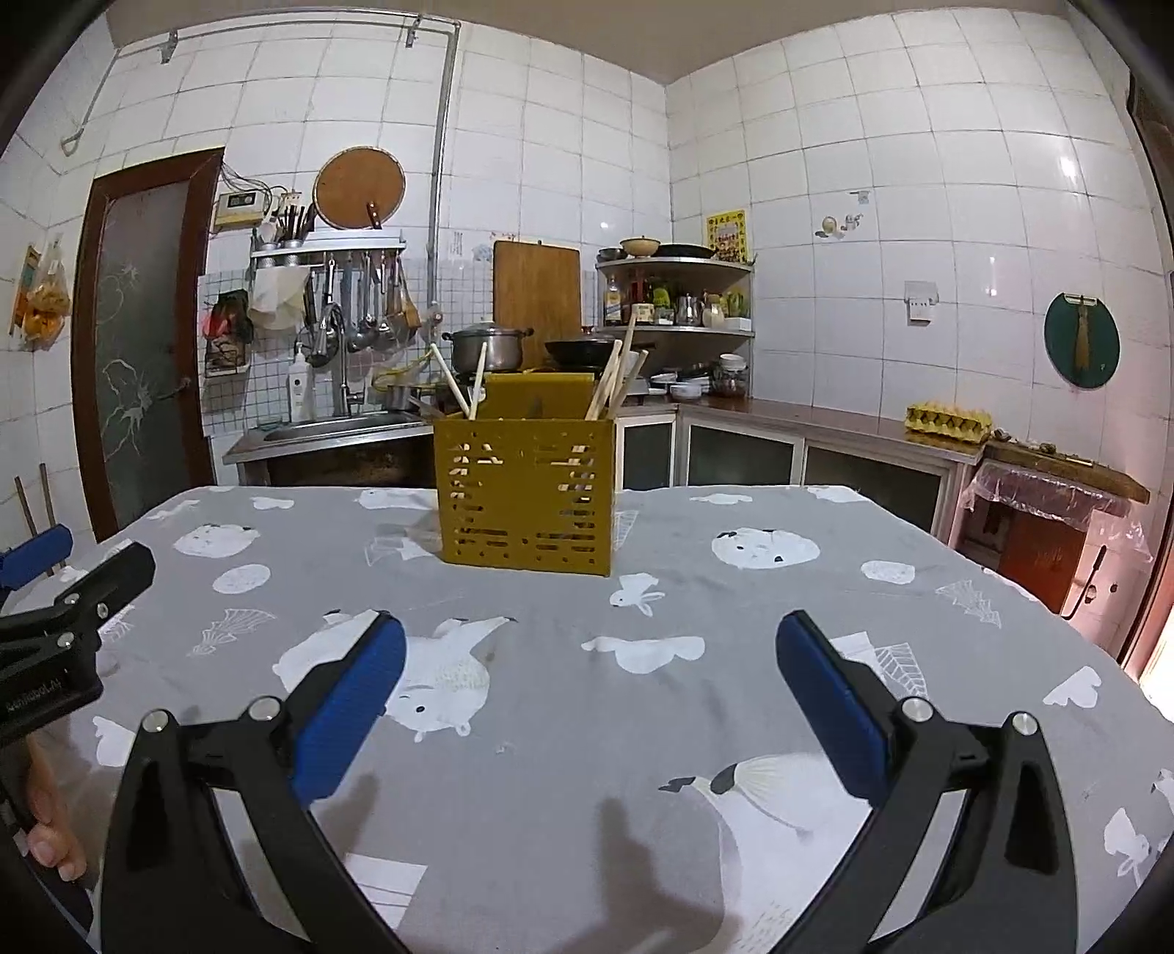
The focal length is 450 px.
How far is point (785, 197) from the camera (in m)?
1.65
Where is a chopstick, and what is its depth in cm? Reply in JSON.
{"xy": [475, 398], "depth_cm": 43.1}
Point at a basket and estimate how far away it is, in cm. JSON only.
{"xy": [523, 492], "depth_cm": 37.2}
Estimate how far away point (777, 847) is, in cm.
12.8
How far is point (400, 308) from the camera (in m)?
1.50
